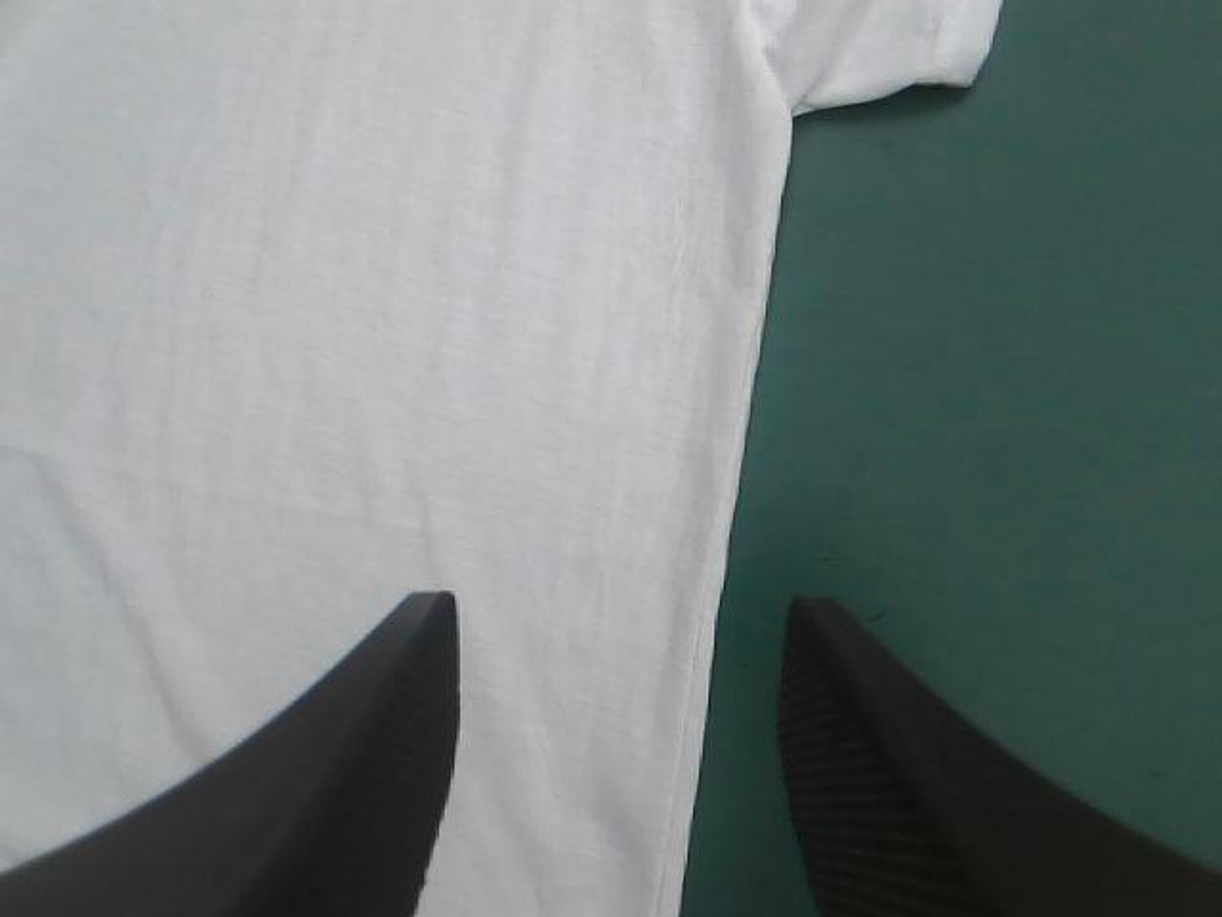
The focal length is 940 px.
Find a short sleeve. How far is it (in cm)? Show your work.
Location: (837, 52)
Edge pixels: (768, 57), (984, 57)
Size in the image = 984 - 768 = 216 px
Actual size ≈ 7.1 cm
Distance from the camera = focal length × actual size / size in the image = 940 × 7.1 / 216 = 30.9 cm
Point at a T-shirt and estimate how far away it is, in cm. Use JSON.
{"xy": [384, 287], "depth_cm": 34.1}
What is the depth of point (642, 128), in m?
0.333
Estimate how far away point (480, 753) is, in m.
0.309
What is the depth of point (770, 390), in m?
0.313
